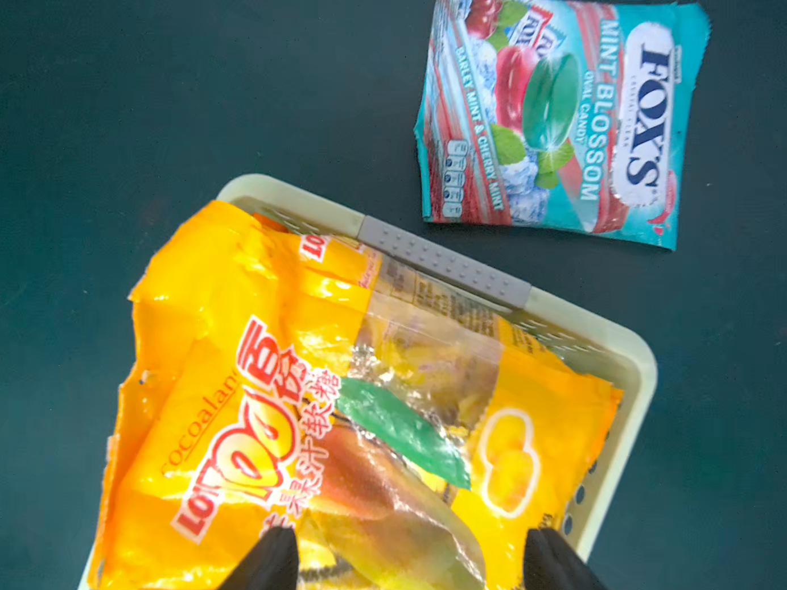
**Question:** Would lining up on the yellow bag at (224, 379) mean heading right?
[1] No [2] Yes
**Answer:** [1] No

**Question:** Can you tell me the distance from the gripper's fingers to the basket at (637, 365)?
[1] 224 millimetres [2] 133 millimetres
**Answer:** [2] 133 millimetres

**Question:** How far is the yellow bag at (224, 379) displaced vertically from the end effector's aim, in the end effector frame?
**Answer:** up by 15 millimetres

